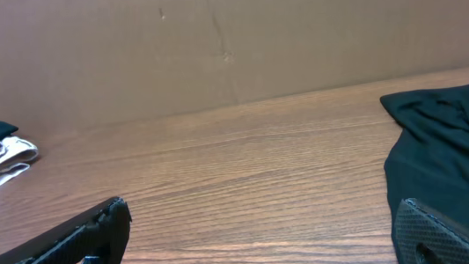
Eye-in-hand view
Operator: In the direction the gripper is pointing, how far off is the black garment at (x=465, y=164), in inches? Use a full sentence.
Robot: In the pointing direction, the distance still to close between the jaws and the black garment at (x=465, y=164) is 8.1 in.
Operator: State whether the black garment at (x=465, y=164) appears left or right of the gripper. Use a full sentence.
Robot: In the photo, the black garment at (x=465, y=164) is found to the right of the gripper.
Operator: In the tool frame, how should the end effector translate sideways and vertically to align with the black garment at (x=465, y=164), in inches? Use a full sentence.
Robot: The alignment correction needed for the black garment at (x=465, y=164) in the tool frame is 9.3 in to the right and 5.0 in down.
